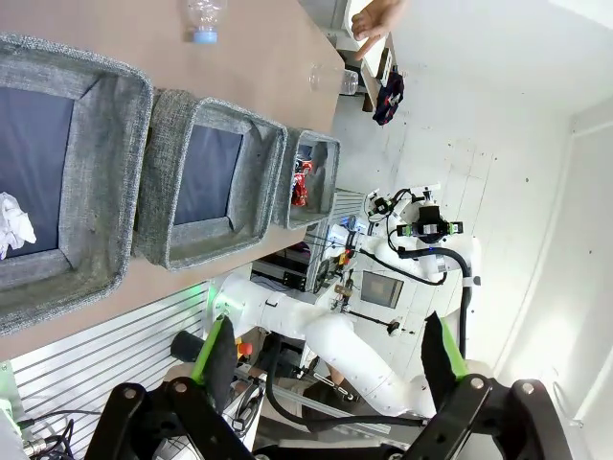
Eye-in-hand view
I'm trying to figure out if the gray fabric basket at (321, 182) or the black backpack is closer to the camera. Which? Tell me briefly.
The gray fabric basket is nearer the lens.
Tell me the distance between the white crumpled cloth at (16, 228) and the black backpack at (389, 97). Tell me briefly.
Straight line: 2.869 meters.
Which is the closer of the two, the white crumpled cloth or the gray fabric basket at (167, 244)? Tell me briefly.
The white crumpled cloth.
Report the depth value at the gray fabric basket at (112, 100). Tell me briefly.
0.296 meters, roughly.
